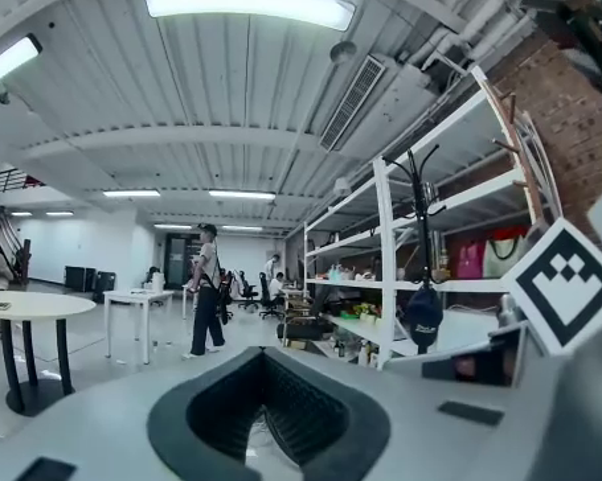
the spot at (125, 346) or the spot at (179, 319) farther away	the spot at (179, 319)
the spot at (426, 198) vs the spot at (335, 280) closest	the spot at (426, 198)
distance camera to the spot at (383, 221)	5.1 ft
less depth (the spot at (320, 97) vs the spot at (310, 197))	the spot at (320, 97)
